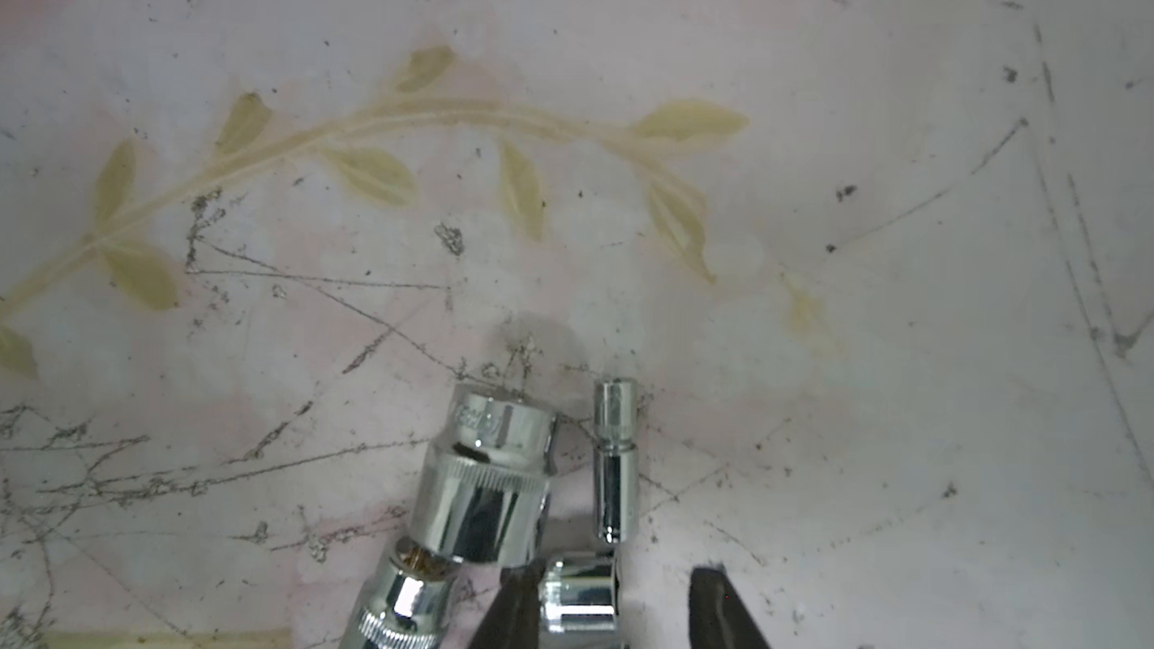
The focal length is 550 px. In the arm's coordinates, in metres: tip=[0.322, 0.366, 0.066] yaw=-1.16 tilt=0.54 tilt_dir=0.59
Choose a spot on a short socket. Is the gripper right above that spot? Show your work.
Short socket: at (579, 604)
Where the gripper would land: (630, 517)
Error right in the image ~ -0.011 m
Error up in the image ~ -0.016 m
Image right, in the arm's axes = (cos(yaw), sin(yaw)) = (cos(-1.16), sin(-1.16)) = (0.399, -0.917)
Image up, in the arm's axes = (-sin(yaw), cos(yaw)) = (0.917, 0.399)
Move = error right * image right + error up * image up = -0.011 * (0.399, -0.917) + (-0.016) * (0.917, 0.399) = (-0.019, 0.004) m
New position = tip + move = (0.322, 0.366) + (-0.019, 0.004) = (0.303, 0.370) m
Distance to move = sqrt((-0.019)**2 + 0.004**2) = 0.019 m
Lined up (within 0.02 m)? 0.019 < 0.02, so yes
